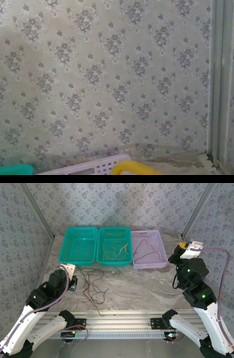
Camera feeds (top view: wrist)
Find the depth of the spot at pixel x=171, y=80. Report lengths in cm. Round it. I'd estimate 68 cm.
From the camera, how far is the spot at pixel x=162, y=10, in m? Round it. The depth is 0.61 m.
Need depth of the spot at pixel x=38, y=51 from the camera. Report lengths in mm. Its depth is about 598 mm.
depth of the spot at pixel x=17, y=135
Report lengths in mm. Maybe 675 mm.
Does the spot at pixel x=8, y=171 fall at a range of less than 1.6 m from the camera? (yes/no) yes
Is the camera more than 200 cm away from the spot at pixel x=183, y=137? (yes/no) no
